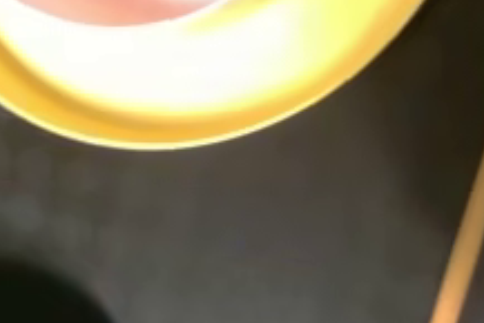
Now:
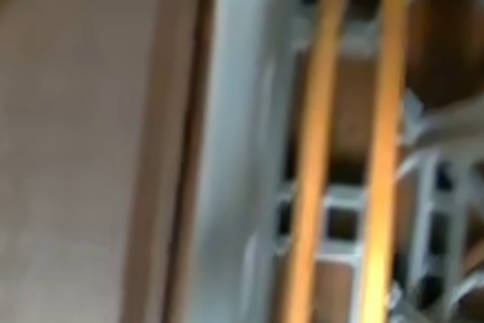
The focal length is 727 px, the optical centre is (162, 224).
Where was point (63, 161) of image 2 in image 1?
[427, 228]
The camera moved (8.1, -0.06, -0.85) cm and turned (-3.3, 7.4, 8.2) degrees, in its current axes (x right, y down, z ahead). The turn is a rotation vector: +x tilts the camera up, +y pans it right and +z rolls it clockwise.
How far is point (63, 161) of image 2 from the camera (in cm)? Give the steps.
In image 1: (427, 228)
Lens distortion: small
Corrected for the turn = (427, 228) rotated by (3.3, -7.4, -8.2) degrees = (321, 157)
Disparity in x = 321 − 63 = 258 px
Pixels from centre = 321 − 162 = 159 px
Depth = (focal length × move right − pixels from centre × move ahead) / disparity = (727 × 8.1 − 159 × (-0.85)) / 258 = (5888.7 − (-135.15)) / 258 = 6023.85 / 258 = 23.3 cm
